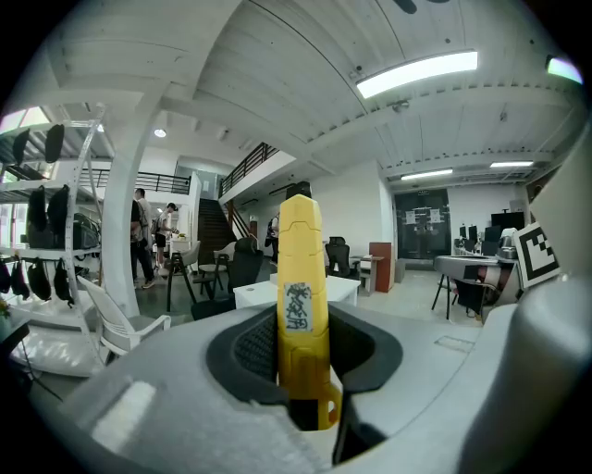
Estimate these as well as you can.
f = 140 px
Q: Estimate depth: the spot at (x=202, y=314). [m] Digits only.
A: 1.02
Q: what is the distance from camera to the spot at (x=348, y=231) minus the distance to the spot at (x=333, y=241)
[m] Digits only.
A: 0.50
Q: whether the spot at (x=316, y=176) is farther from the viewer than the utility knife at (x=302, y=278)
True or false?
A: True.
